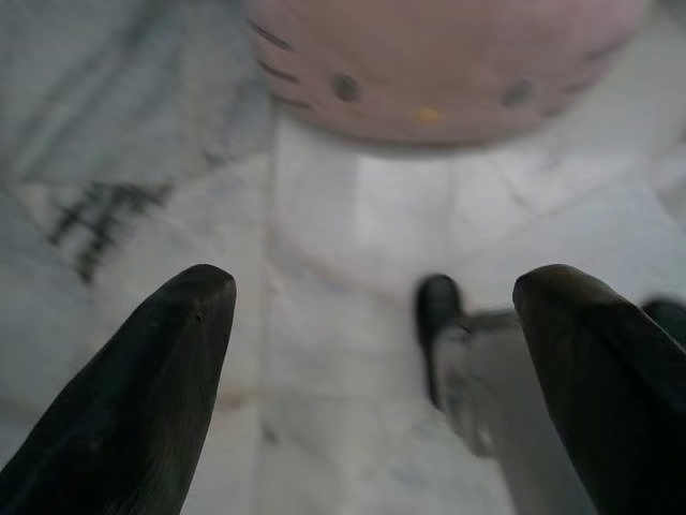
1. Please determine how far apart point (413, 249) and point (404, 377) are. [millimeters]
183 mm
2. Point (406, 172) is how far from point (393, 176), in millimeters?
20 mm
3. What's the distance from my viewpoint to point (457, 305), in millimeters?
602 mm
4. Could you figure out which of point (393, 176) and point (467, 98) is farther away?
Point (393, 176)
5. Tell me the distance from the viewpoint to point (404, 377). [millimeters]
626 mm
